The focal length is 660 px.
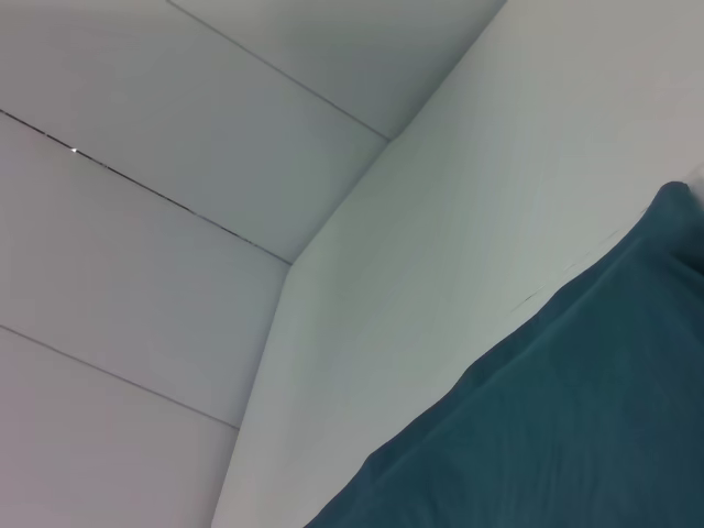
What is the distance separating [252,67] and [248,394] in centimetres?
56.1

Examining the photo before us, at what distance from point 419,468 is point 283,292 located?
0.836 metres

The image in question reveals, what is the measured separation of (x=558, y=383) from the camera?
17.10 inches

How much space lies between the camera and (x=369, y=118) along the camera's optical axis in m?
1.105

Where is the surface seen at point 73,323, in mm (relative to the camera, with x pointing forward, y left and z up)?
(1103, 468, -94)

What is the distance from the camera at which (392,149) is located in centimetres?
111.0

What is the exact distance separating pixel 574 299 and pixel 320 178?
2.658 feet

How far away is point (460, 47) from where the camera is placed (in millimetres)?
990

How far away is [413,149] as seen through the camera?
1004 millimetres

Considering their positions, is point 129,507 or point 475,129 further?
point 129,507

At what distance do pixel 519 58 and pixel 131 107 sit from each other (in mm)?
693

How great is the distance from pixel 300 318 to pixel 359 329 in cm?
30.5

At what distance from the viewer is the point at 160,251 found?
4.116ft

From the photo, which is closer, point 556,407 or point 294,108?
point 556,407

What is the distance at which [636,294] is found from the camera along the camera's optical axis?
15.98 inches

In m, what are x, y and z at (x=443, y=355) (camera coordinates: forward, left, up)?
(0.595, -0.076, -0.080)

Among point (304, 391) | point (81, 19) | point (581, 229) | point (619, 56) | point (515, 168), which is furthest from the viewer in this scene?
point (81, 19)

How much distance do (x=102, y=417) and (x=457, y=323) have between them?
0.687m

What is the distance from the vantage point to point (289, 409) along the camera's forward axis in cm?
93.9

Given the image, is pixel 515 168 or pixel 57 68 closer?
pixel 515 168

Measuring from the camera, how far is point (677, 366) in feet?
1.153

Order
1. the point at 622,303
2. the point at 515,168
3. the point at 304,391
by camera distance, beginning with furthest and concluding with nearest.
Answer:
1. the point at 304,391
2. the point at 515,168
3. the point at 622,303

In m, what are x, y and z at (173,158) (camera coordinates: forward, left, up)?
(1.232, 0.341, 0.199)
